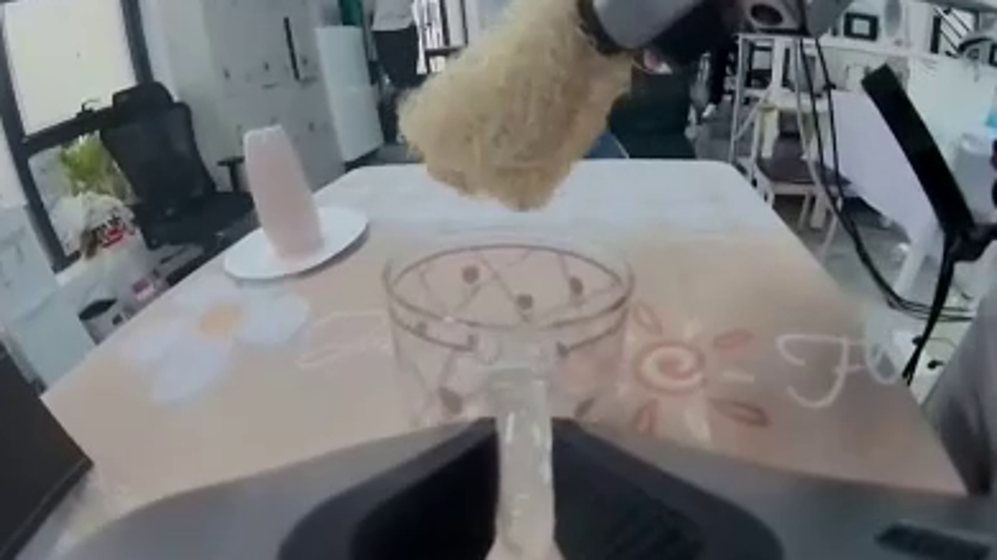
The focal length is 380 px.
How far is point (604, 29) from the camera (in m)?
0.113
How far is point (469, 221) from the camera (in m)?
0.401
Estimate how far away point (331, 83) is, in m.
2.439
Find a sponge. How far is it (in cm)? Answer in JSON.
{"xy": [507, 111], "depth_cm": 11.1}
